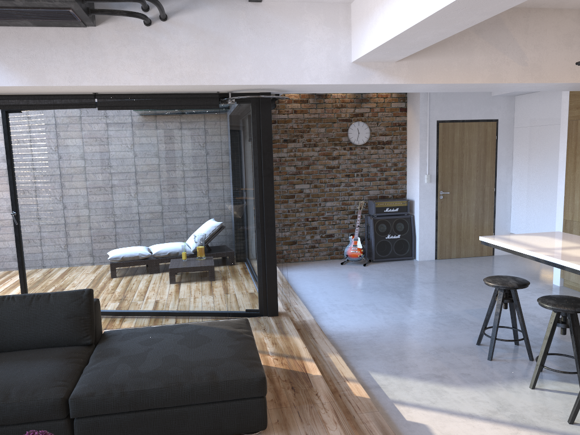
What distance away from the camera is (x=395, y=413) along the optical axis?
332 centimetres

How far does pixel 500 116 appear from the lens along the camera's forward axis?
7.68 m

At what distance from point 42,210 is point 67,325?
2.15 m

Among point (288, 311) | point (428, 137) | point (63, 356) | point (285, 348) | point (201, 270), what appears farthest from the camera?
point (428, 137)

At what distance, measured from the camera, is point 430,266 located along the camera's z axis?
7.38m

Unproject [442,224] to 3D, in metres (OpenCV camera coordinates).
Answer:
(2.35, -0.02, 7.74)

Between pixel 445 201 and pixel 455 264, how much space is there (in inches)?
38.1

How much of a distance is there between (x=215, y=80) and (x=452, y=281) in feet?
13.9

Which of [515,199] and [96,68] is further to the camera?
[515,199]

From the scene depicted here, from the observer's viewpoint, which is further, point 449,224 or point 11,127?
point 449,224

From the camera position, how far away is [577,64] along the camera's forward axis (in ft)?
12.5

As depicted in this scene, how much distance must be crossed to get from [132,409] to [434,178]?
20.0ft

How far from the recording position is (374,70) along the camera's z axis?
406 centimetres

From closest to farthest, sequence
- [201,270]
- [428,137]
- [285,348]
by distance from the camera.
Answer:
1. [285,348]
2. [201,270]
3. [428,137]

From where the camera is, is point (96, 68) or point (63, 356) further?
point (96, 68)

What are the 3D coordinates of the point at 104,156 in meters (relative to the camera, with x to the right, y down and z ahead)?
(-1.74, -0.64, 4.71)

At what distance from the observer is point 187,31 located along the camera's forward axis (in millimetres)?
3762

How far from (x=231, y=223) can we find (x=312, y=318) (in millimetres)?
1231

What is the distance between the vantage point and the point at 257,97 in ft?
13.8

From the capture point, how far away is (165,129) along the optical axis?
4.61m

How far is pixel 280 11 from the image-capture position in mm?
3863

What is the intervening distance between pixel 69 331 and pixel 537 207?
21.5ft

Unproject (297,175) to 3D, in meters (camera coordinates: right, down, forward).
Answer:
(0.12, -0.76, 7.72)
